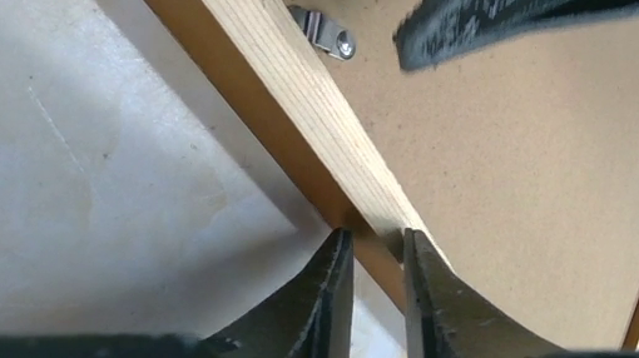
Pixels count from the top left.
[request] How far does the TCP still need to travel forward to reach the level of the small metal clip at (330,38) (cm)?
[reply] roughly 3.2 cm
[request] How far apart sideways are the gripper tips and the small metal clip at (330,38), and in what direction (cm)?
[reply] left by 1.2 cm
